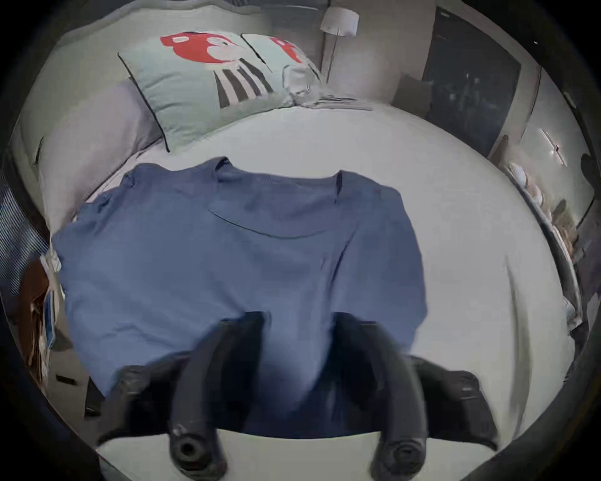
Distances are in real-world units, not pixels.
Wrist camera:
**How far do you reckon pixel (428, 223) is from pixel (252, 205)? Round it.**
about 22 cm

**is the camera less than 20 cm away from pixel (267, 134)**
no

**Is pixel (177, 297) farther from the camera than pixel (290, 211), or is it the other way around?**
pixel (290, 211)

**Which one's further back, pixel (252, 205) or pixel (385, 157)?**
pixel (385, 157)

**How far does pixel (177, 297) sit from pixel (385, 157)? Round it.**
about 36 cm

